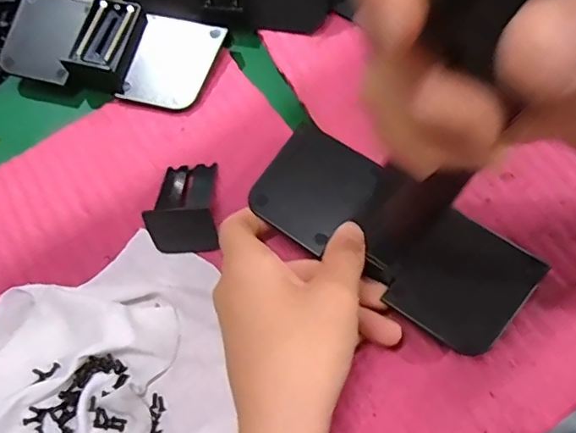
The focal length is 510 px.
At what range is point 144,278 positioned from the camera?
302 mm

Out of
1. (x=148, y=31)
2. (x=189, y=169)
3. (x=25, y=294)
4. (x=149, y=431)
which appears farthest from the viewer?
(x=148, y=31)

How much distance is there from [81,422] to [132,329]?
2.10 inches

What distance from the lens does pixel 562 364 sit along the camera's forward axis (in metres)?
0.264

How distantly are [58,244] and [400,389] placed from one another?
8.76 inches

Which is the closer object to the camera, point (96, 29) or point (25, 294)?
point (25, 294)

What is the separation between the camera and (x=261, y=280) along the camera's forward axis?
0.233m

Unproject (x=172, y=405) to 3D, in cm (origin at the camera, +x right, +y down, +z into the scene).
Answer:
(-6.2, 10.2, 27.5)

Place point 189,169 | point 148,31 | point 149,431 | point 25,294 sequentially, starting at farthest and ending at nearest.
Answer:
point 148,31 > point 189,169 > point 25,294 > point 149,431

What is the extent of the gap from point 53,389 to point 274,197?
0.520 feet

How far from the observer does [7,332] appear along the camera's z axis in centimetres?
28.9

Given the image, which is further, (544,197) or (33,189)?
(33,189)

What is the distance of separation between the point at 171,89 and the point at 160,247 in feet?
0.393

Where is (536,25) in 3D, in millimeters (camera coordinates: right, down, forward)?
(48, -37, 96)

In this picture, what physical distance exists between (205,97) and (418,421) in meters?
0.249

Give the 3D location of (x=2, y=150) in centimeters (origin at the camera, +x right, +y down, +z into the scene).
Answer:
(-20.2, -4.7, 36.3)

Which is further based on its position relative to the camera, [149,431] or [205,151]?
[205,151]

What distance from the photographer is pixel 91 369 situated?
0.280 meters

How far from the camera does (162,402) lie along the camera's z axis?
27.5 centimetres

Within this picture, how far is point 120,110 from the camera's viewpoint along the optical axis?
0.361m

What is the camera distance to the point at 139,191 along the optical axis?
33.4 cm

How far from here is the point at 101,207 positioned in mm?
332

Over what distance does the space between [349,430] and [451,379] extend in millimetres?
60
